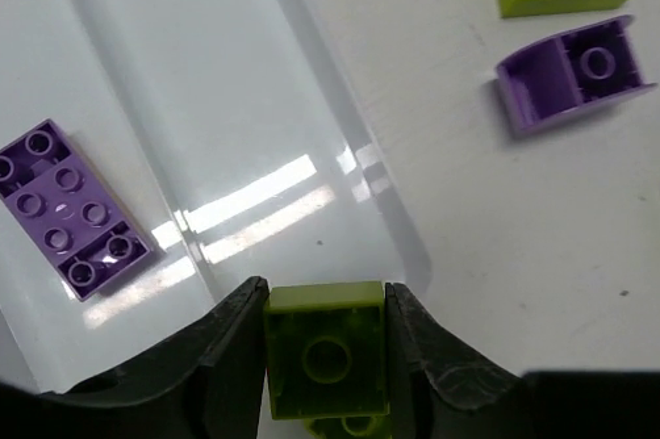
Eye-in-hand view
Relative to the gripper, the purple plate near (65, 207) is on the left.
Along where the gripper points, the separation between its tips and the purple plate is 0.046 m.
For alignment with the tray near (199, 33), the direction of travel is left.
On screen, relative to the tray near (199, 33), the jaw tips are lower.
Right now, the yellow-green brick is 0.024 m from the gripper tips.
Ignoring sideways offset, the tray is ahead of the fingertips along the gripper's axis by 0.126 m.
